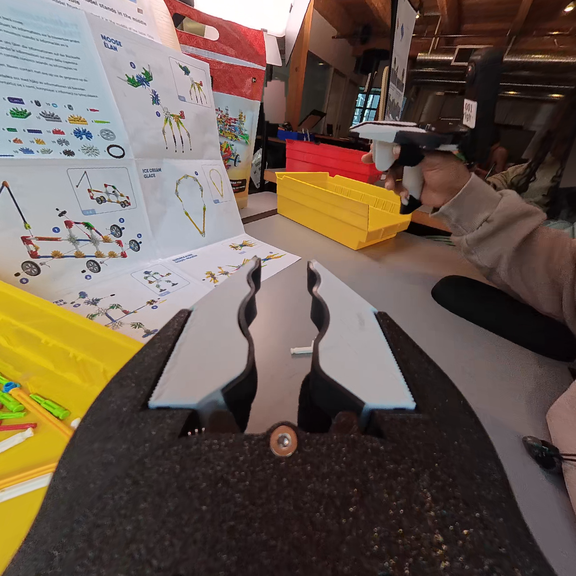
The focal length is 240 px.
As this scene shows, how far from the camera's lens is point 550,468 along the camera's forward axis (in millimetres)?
194

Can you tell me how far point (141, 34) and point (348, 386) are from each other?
0.527 metres

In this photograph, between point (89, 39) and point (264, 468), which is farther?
point (89, 39)

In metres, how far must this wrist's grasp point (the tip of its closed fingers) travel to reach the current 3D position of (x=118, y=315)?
0.236

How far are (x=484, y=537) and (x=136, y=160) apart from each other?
43.2cm

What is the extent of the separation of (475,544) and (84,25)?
477mm

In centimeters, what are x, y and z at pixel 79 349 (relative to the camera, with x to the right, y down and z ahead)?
(-12.0, 3.5, 14.0)

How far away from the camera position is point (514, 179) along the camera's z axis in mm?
1215

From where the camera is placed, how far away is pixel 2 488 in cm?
14.0

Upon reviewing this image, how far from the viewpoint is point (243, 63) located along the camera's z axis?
461 millimetres

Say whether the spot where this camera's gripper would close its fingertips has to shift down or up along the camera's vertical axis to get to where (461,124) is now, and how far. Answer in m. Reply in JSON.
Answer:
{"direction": "up", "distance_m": 0.225}

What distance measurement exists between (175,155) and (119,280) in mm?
210

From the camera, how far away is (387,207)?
0.636 m

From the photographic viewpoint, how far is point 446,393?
0.066m

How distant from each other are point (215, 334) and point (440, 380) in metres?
0.072

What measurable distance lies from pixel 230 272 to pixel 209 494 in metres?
0.358

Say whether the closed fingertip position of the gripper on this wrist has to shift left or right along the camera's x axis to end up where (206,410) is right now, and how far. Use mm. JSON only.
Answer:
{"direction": "left", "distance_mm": 21}

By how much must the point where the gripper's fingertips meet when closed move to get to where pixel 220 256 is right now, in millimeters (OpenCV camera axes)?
(-120, -42, 274)

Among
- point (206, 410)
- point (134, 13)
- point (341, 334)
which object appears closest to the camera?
point (206, 410)

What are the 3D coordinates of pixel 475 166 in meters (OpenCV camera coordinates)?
(0.290, -0.187, 0.373)

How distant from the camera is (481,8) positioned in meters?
4.515

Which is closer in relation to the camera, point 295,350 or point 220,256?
point 295,350

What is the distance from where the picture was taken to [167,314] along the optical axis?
0.951 ft

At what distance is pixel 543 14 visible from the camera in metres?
4.076

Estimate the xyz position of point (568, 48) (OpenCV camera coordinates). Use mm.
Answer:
(4989, -4268, 4300)

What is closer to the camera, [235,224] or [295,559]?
[295,559]

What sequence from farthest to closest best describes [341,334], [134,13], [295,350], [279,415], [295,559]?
[134,13] > [295,350] > [279,415] > [341,334] > [295,559]
